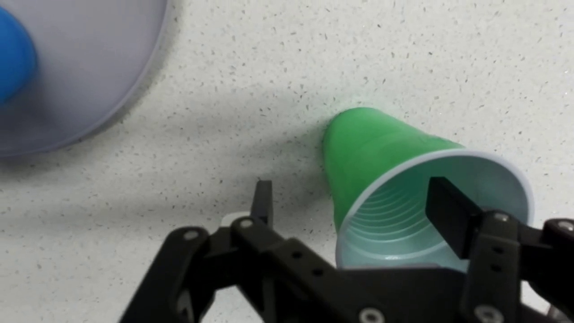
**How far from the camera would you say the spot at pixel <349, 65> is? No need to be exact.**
It's 0.23 m away.

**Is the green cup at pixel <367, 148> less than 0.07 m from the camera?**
no

